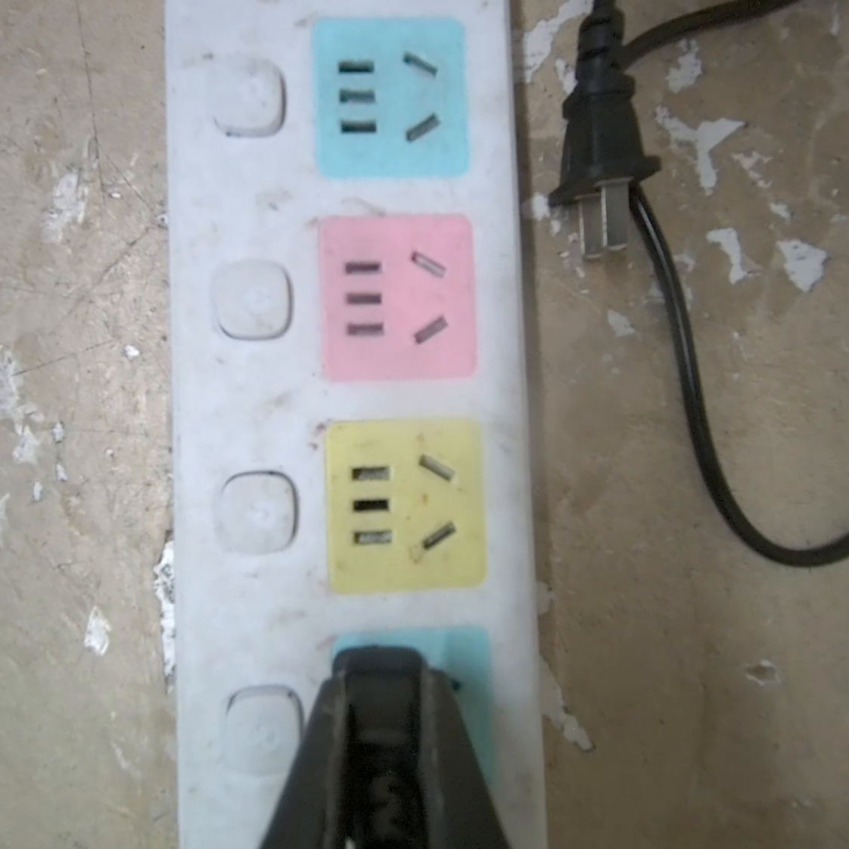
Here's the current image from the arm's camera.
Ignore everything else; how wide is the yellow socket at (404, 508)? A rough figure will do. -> Roughly 3 centimeters.
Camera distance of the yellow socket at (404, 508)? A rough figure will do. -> The depth is 11 centimeters.
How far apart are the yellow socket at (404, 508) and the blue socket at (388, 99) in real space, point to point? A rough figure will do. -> Somewhere around 9 centimeters.
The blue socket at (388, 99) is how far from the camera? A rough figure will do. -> Depth: 12 centimeters.
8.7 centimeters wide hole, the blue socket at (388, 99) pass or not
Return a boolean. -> true
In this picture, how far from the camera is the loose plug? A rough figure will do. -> About 12 centimeters.
